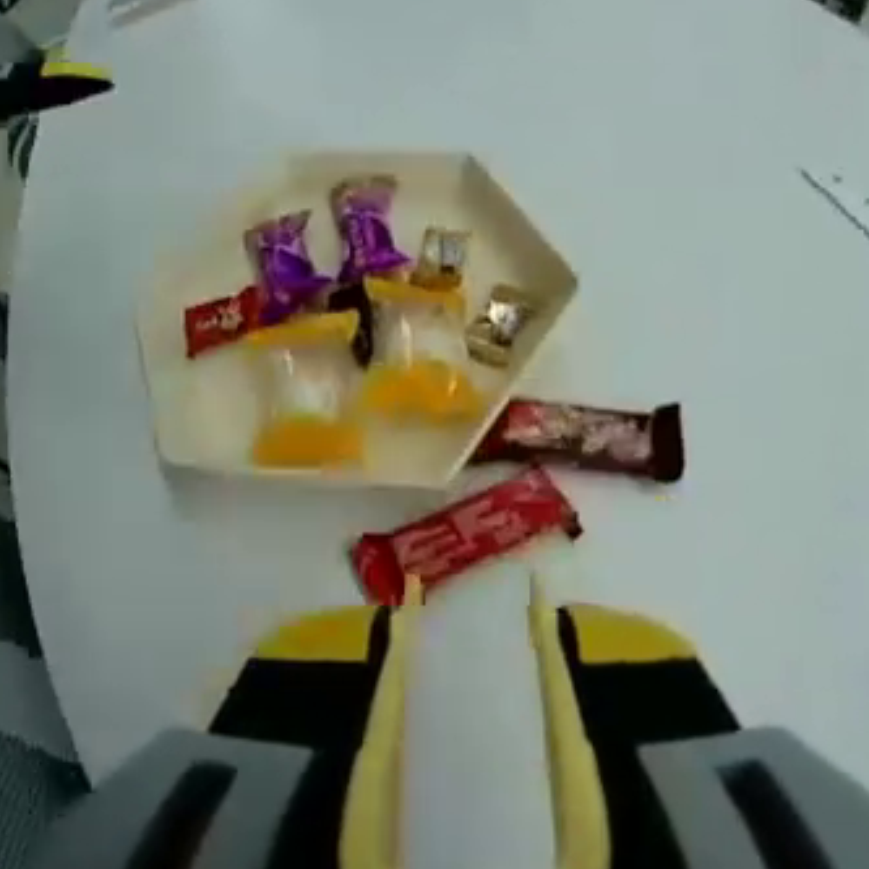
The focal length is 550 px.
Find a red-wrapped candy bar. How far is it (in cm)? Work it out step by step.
Pixel: (465, 533)
Edge pixels: (359, 577), (565, 497)
Size in pixels = √((565 - 359)² + (577 - 497)²) = 221 px
Real size ≈ 8.7 cm
Distance = focal length × real size / size in pixels = 550 × 8.7 / 221 = 21.7 cm
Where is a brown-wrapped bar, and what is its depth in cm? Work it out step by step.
Pixel: (585, 434)
Edge pixels: (484, 436), (683, 444)
Size in pixels = √((683 - 484)² + (444 - 436)²) = 199 px
Real size ≈ 8.5 cm
Distance = focal length × real size / size in pixels = 550 × 8.5 / 199 = 23.5 cm
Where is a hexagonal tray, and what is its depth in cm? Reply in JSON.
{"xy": [541, 264], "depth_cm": 26.0}
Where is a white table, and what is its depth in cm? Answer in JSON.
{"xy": [828, 43], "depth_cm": 56.4}
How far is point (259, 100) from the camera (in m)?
0.393
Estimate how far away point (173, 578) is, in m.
0.197
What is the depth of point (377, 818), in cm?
4.6
